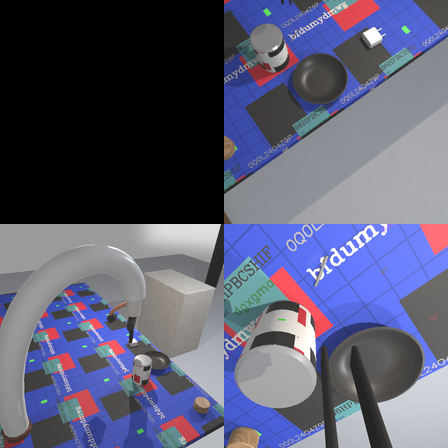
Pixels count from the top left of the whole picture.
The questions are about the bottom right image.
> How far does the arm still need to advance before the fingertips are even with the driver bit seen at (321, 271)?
0.150 meters.
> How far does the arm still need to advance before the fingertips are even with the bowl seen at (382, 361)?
0.150 meters.
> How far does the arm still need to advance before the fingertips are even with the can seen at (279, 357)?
0.043 meters.
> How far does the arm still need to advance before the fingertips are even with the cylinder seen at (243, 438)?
0.131 meters.
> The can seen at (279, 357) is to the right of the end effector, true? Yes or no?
No.
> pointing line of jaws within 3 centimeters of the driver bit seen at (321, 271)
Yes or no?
Yes.
